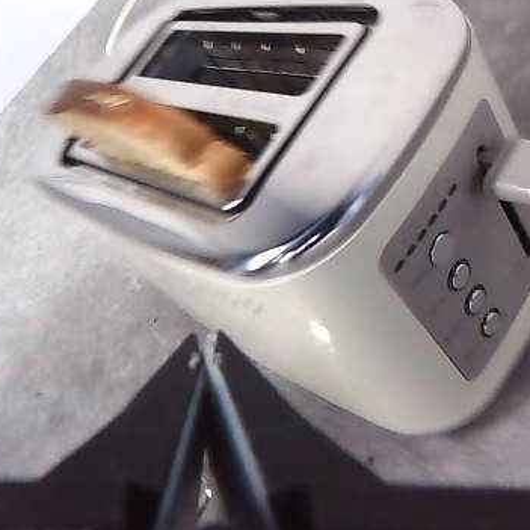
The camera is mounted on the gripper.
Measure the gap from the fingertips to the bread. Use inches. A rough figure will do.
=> about 8 in
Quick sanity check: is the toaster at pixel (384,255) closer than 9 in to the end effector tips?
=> yep
